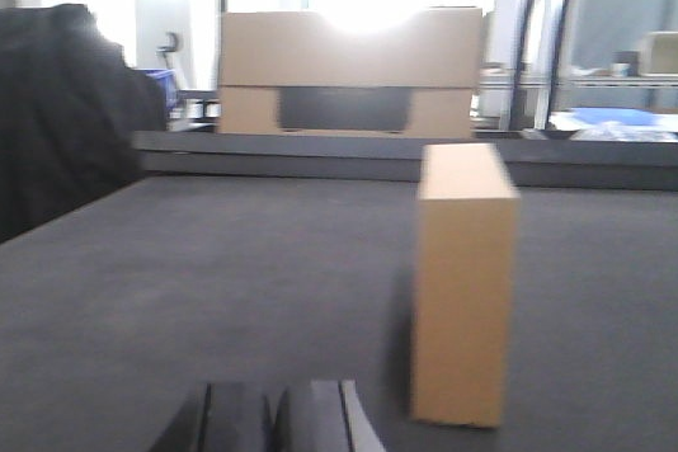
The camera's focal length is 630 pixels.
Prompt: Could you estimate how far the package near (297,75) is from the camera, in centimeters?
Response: 112.1 cm

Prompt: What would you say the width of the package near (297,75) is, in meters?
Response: 0.174 m

